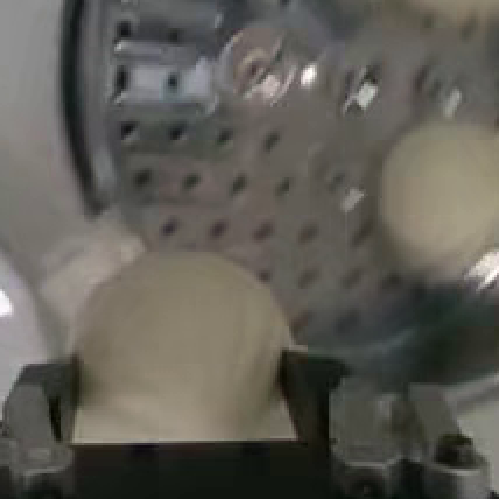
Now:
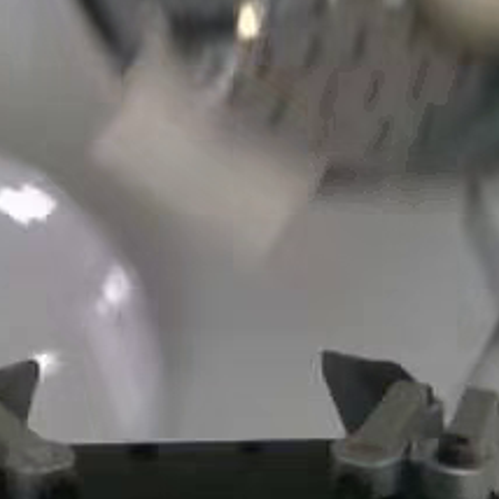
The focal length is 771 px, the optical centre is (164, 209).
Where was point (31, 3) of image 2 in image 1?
[34, 80]
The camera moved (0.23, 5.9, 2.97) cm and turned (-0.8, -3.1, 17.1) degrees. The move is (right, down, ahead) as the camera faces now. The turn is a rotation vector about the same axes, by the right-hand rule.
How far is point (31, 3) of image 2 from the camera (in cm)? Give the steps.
Same point in image 1: (34, 80)
Lens distortion: small
Corrected for the turn = (34, 80) rotated by (0.8, 3.1, -17.1) degrees = (42, 108)
Disparity in y = 108 − 3 = 105 px
Pixels from centre = 108 − 209 = -101 px
Depth = (focal length × move down − pixels from centre × move ahead) / disparity = (771 × 5.9 − (-101) × 2.97) / 105 = (4548.9 − (-299.97)) / 105 = 4848.87 / 105 = 46.2 cm
